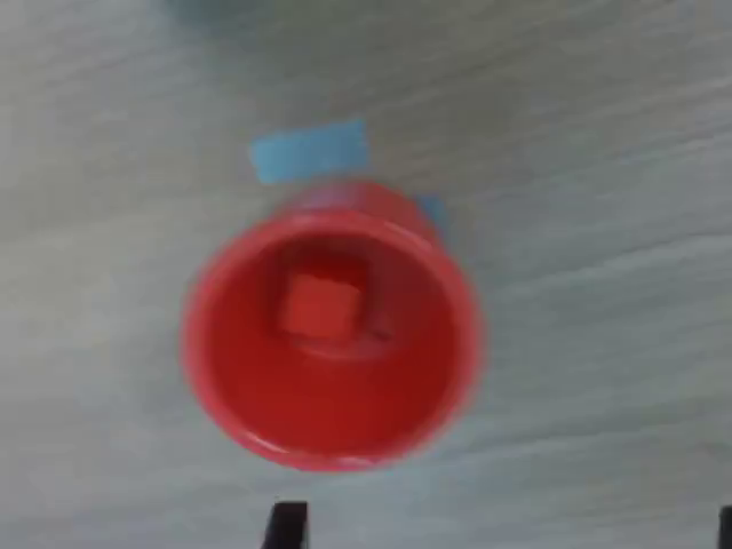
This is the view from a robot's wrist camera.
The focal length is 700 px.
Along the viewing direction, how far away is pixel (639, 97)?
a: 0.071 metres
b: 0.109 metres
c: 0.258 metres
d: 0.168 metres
c
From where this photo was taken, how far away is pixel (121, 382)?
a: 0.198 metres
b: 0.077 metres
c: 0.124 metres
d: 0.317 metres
d
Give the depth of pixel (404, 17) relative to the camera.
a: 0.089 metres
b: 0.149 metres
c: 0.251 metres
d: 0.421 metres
c
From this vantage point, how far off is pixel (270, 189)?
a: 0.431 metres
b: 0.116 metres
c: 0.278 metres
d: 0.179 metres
c
